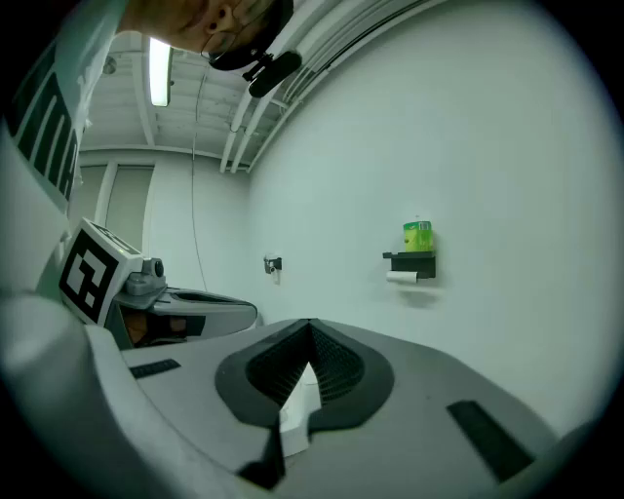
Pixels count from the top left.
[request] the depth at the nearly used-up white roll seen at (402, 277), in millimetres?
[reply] 437 mm.
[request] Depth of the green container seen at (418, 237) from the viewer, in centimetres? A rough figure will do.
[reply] 40 cm.
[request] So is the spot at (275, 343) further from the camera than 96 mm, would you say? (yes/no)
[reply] No.
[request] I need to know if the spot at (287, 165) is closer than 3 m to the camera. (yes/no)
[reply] Yes.
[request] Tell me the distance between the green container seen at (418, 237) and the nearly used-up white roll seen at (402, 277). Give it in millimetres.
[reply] 140 mm.
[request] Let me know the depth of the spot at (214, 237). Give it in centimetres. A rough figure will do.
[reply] 193 cm.
